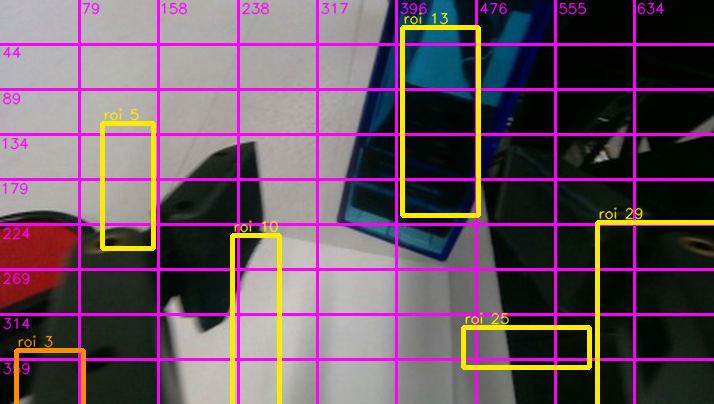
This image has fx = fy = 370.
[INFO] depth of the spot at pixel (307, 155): 248 mm
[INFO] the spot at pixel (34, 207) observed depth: 191 mm
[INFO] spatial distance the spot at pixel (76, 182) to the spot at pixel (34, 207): 23 mm
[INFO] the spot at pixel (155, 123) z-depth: 238 mm
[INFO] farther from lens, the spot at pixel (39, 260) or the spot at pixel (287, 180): the spot at pixel (287, 180)
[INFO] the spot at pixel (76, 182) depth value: 204 mm
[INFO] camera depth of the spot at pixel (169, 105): 250 mm
